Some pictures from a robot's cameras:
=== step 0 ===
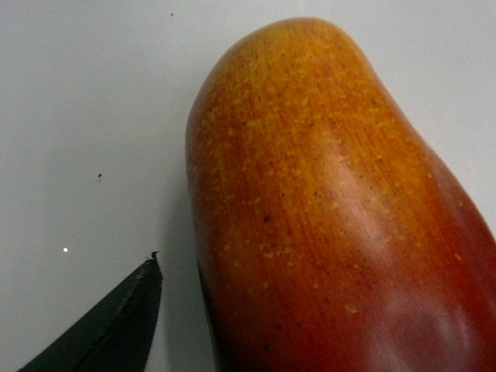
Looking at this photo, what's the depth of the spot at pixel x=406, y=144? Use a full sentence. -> The camera sees the spot at pixel x=406, y=144 at a depth of 0.070m.
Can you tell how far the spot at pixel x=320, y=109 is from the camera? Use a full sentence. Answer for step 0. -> From the look of it, the spot at pixel x=320, y=109 is 0.070m from the camera.
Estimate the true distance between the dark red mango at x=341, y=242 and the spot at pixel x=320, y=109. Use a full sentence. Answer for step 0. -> Measured in 3D, the distance from the dark red mango at x=341, y=242 to the spot at pixel x=320, y=109 is 0.026m.
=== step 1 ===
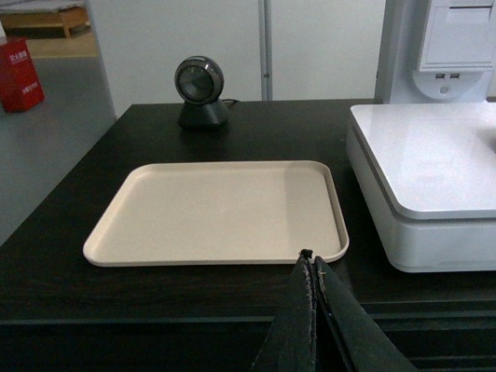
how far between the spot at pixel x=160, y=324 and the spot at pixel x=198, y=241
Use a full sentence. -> Between the spot at pixel x=160, y=324 and the spot at pixel x=198, y=241, the distance is 0.105m.
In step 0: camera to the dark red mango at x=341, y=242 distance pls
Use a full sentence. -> Relative to the camera, the dark red mango at x=341, y=242 sits at a depth of 0.061m.
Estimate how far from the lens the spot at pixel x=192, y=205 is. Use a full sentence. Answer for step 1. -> The camera sees the spot at pixel x=192, y=205 at a depth of 0.524m.
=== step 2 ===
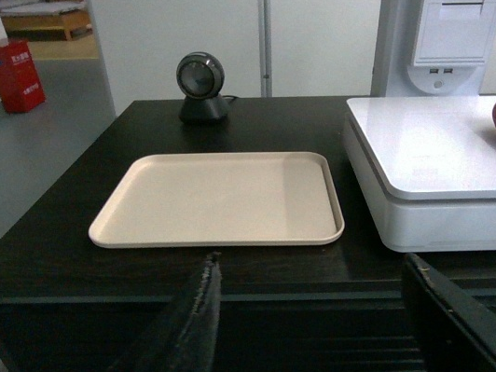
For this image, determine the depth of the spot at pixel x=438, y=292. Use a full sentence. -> The camera is separated from the spot at pixel x=438, y=292 by 0.078m.
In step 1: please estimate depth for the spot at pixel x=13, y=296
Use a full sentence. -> The z-distance from the camera to the spot at pixel x=13, y=296 is 0.405m.
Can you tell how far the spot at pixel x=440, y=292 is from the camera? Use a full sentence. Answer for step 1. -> The picture puts the spot at pixel x=440, y=292 at a depth of 0.359m.
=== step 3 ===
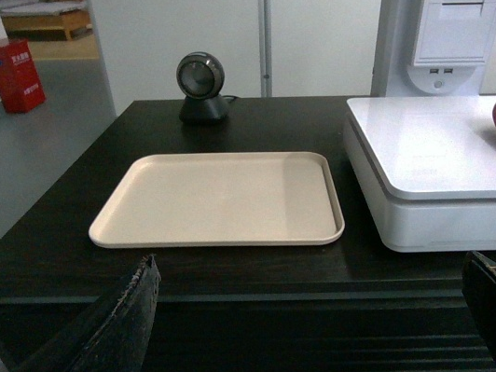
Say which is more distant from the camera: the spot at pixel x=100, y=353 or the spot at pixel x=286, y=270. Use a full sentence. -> Out of the spot at pixel x=100, y=353 and the spot at pixel x=286, y=270, the one further from the camera is the spot at pixel x=286, y=270.
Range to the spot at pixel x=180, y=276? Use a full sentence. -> The camera sees the spot at pixel x=180, y=276 at a depth of 0.403m.
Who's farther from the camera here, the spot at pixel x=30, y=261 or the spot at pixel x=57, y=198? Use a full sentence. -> Of the spot at pixel x=30, y=261 and the spot at pixel x=57, y=198, the one with the larger depth is the spot at pixel x=57, y=198.
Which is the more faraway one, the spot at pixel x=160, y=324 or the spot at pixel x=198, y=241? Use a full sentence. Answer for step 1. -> Ranking the spot at pixel x=160, y=324 and the spot at pixel x=198, y=241 by depth, the farther comes out as the spot at pixel x=198, y=241.
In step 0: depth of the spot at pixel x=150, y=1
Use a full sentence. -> The depth of the spot at pixel x=150, y=1 is 0.155m.
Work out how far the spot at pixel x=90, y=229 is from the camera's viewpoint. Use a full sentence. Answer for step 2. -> The picture puts the spot at pixel x=90, y=229 at a depth of 0.455m.
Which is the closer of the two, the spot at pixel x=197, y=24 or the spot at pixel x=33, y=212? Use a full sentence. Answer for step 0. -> Between the spot at pixel x=197, y=24 and the spot at pixel x=33, y=212, the lens is nearest to the spot at pixel x=33, y=212.
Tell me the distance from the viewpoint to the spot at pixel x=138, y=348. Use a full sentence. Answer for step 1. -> The range from the camera to the spot at pixel x=138, y=348 is 0.406m.
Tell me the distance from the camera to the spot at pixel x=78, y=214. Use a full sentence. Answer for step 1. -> From the look of it, the spot at pixel x=78, y=214 is 0.525m from the camera.
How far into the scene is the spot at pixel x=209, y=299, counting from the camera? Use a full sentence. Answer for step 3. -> From where the picture was taken, the spot at pixel x=209, y=299 is about 0.394m away.
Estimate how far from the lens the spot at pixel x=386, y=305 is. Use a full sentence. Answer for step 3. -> The distance between the lens and the spot at pixel x=386, y=305 is 0.382m.
